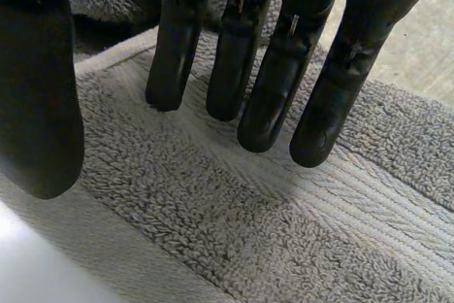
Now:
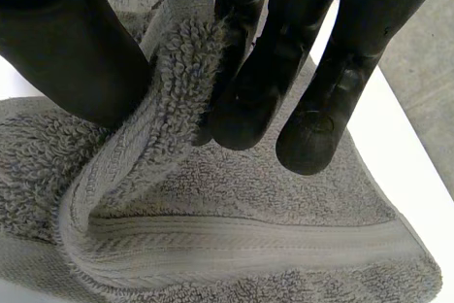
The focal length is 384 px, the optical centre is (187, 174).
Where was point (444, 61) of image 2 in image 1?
[427, 56]
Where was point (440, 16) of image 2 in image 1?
[406, 14]
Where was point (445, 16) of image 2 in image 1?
[411, 14]
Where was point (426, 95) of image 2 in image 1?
[420, 93]
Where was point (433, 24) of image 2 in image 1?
[401, 24]
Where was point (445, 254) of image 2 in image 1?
out of view
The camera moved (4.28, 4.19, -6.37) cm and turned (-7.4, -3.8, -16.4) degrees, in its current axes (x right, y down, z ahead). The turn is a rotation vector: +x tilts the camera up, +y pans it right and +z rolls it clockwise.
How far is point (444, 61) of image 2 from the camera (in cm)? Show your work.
In image 1: (427, 56)
Lens distortion: small
Corrected for the turn = (427, 56) rotated by (7.4, 3.8, 16.4) degrees = (508, 77)
Disparity in x = 508 - 444 = 64 px
Pixels from centre = 508 - 187 = 321 px
Depth = (focal length * move right - pixels from centre * move ahead) / disparity = (384 * 4.28 - 321 * (-6.37)) / 64 = (1643.52 - (-2044.77)) / 64 = 3688.29 / 64 = 57.6 cm
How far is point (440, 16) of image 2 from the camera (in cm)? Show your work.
In image 1: (406, 14)
Lens distortion: small
Corrected for the turn = (406, 14) rotated by (7.4, 3.8, 16.4) degrees = (503, 25)
Disparity in x = 503 - 440 = 63 px
Pixels from centre = 503 - 187 = 316 px
Depth = (focal length * move right - pixels from centre * move ahead) / disparity = (384 * 4.28 - 316 * (-6.37)) / 63 = (1643.52 - (-2012.92)) / 63 = 3656.44 / 63 = 58.0 cm
